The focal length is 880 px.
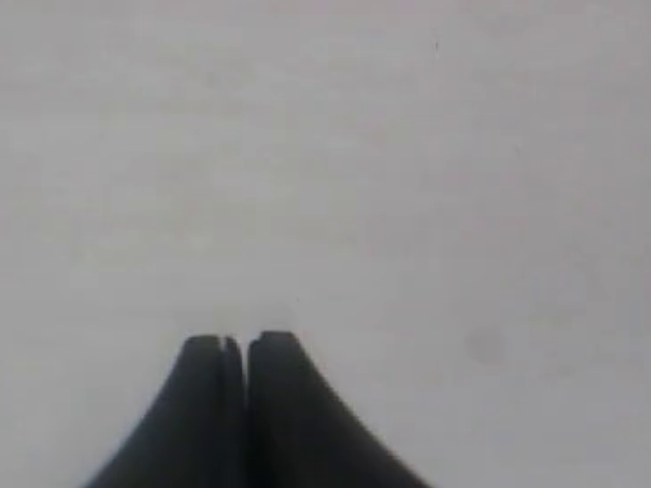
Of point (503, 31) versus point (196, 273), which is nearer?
point (196, 273)

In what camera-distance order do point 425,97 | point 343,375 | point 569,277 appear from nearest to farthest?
point 343,375 < point 569,277 < point 425,97

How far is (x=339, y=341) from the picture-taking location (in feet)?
1.281

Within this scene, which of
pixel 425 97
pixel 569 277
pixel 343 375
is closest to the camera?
pixel 343 375

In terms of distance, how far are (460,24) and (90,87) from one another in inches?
8.08

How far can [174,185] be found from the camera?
410 mm

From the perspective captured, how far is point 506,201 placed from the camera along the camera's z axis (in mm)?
442

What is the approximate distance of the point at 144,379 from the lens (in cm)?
36.4

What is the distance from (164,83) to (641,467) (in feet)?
0.908

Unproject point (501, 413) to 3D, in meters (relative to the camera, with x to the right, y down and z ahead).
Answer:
(0.074, 0.072, 0.390)

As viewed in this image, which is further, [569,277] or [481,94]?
[481,94]

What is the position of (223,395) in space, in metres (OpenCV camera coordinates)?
(-0.011, 0.017, 0.098)

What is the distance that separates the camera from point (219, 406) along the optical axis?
95mm

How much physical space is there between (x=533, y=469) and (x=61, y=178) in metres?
0.241

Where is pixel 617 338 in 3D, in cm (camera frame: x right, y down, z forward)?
(13.1, 4.2, 41.8)

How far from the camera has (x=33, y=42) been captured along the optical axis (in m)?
0.432

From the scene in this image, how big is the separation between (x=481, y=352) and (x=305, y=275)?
0.084 meters

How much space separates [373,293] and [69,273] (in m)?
0.137

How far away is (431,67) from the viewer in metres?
0.473

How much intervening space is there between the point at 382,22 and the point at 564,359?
0.658 feet

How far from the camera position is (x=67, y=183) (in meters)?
0.399

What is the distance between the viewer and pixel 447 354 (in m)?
0.398
